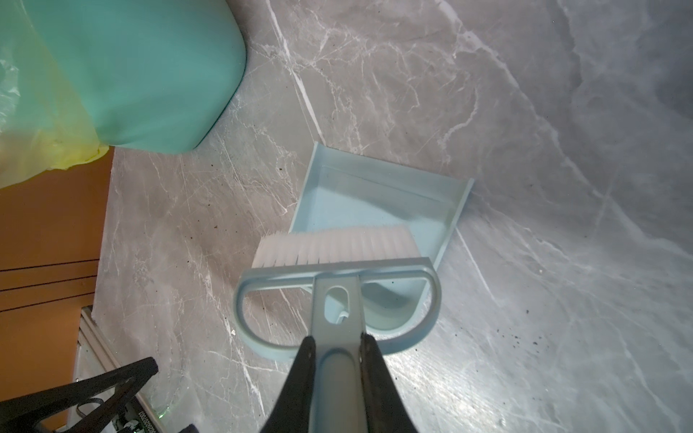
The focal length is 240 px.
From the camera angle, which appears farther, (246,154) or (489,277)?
(246,154)

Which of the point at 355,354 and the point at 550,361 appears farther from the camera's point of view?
the point at 550,361

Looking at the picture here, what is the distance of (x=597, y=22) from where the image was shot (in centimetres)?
13.6

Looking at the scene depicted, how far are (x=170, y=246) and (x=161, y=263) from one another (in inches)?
1.41

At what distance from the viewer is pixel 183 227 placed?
0.335m

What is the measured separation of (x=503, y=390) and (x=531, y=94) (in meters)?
0.175

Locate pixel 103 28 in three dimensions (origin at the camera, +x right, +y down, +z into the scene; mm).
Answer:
(-168, -121, 173)

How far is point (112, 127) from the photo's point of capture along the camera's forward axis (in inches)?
8.89

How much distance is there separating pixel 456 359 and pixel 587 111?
0.163 m

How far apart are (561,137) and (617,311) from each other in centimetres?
9.4

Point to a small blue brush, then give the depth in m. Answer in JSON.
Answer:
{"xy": [338, 276], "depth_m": 0.109}

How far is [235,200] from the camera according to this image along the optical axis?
0.284m

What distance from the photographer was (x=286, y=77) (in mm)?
249

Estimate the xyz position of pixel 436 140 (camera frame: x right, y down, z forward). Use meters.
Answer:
(0.072, -0.048, 0.177)

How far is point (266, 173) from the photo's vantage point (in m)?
0.259

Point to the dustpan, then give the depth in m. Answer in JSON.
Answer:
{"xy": [374, 202], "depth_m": 0.200}

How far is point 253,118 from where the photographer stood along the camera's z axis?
0.271 meters

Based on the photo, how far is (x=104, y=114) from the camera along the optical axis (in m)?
0.211

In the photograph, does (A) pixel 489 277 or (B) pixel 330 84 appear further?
(B) pixel 330 84
